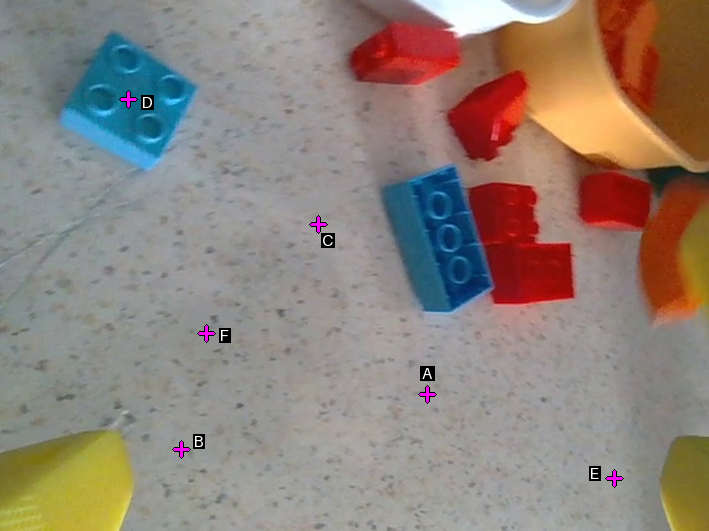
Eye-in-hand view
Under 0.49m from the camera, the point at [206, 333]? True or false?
True

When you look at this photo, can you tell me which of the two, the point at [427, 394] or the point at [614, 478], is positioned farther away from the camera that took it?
The point at [614, 478] is farther.

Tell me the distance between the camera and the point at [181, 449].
0.202m.

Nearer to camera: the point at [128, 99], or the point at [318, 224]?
Looks like the point at [128, 99].

